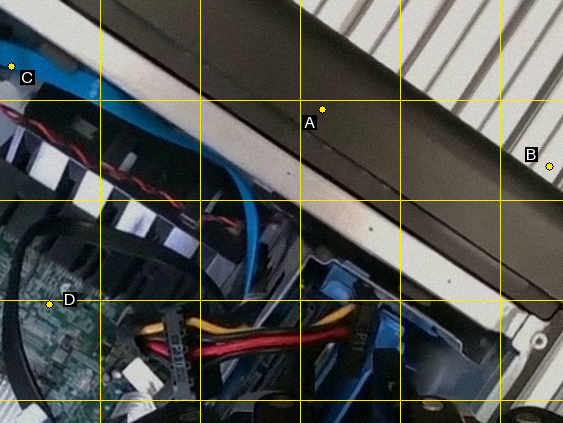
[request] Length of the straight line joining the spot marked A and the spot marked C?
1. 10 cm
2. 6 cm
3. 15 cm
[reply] 1
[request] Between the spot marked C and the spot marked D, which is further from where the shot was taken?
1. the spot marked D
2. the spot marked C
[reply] 1
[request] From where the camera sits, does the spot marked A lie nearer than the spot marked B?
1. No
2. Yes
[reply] 2
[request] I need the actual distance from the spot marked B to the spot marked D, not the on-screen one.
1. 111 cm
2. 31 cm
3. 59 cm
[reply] 2
